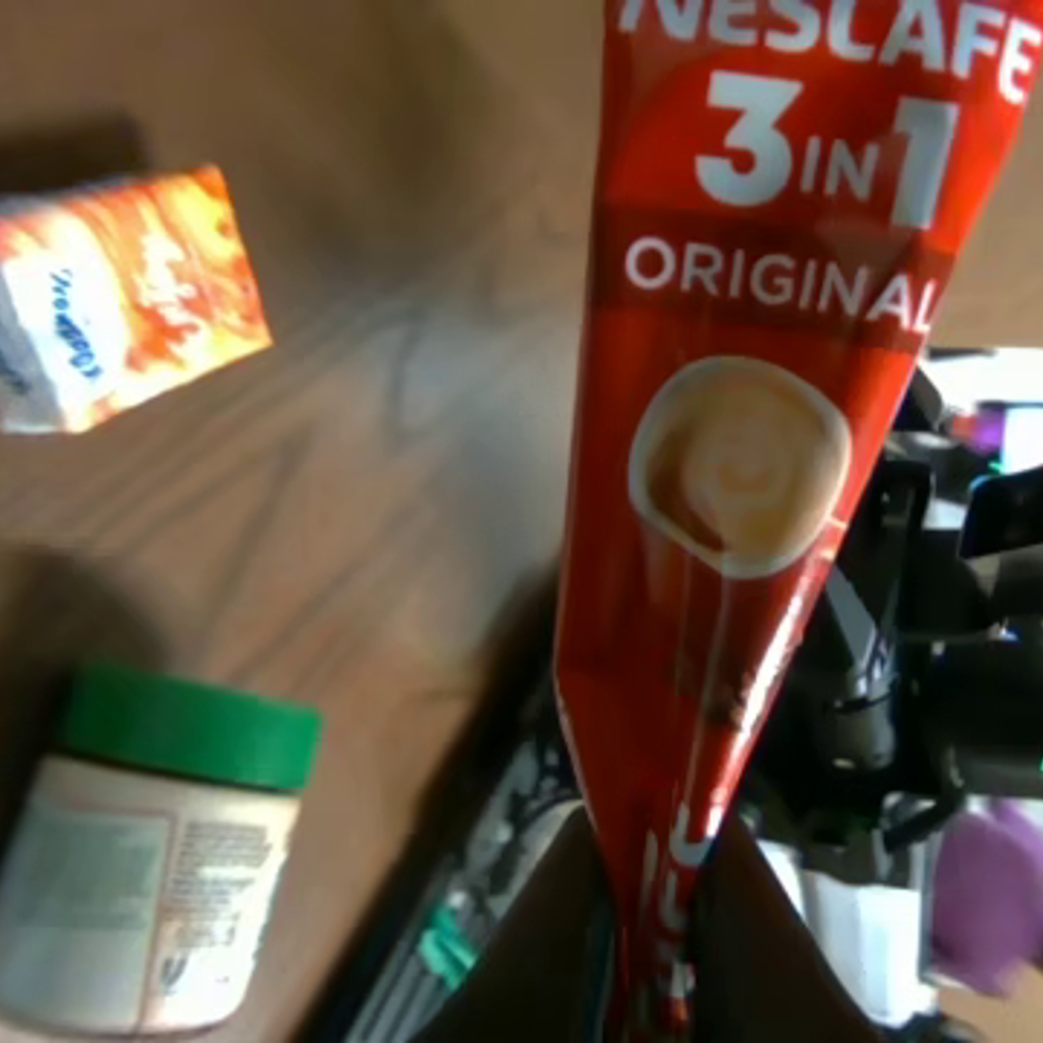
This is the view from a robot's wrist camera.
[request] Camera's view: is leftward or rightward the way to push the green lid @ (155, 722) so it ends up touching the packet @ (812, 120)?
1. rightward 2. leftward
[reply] 1
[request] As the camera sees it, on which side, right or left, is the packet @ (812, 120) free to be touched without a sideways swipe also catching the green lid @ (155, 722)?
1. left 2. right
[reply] 2
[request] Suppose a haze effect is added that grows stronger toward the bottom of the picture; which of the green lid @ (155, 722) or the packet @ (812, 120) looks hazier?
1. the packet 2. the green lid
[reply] 2
